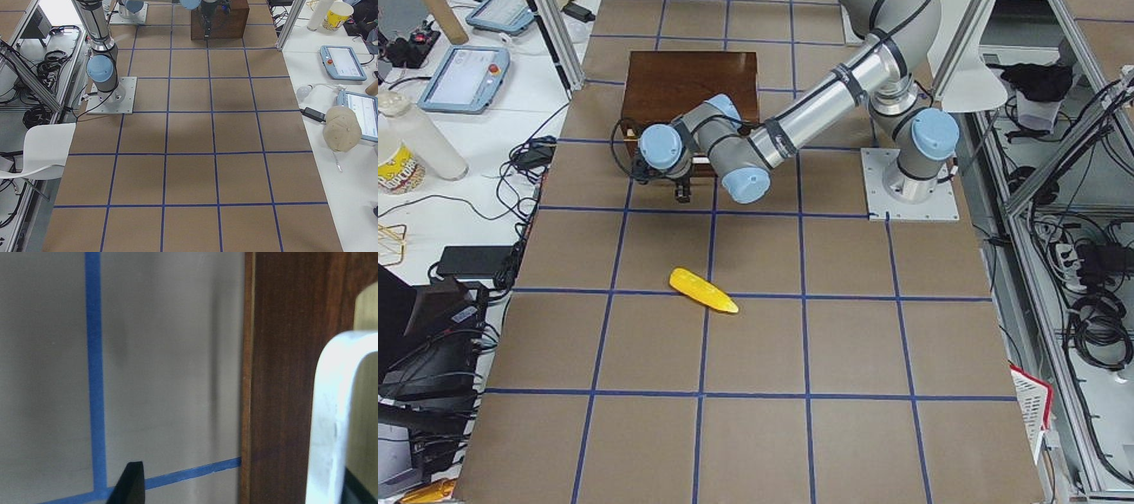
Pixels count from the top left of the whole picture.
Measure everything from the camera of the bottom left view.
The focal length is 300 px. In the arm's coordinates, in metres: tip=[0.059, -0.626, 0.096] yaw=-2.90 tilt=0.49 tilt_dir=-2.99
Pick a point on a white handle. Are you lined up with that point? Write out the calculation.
White handle: at (331, 423)
Where the gripper would land: (165, 413)
Offset right in the picture ≈ 0.020 m
Offset up in the picture ≈ 0.035 m (as if seen from straight overhead; perspective puts the point's pixel below the landing spot)
Picture right, in the arm's axes = (cos(yaw), sin(yaw)) = (cos(-2.90), sin(-2.90)) = (-0.971, -0.239)
Picture up, in the arm's axes = (-sin(yaw), cos(yaw)) = (0.239, -0.971)
Move = offset right × picture right + offset up × picture up = 0.020 × (-0.971, -0.239) + 0.035 × (0.239, -0.971) = (-0.011, -0.039) m
Goal = tip + move = (0.059, -0.626) + (-0.011, -0.039) = (0.048, -0.665) m
Distance to move = √((-0.011)² + (-0.039)²) = 0.041 m
Lined up (within 0.02 m)? 0.041 ≥ 0.02, so no
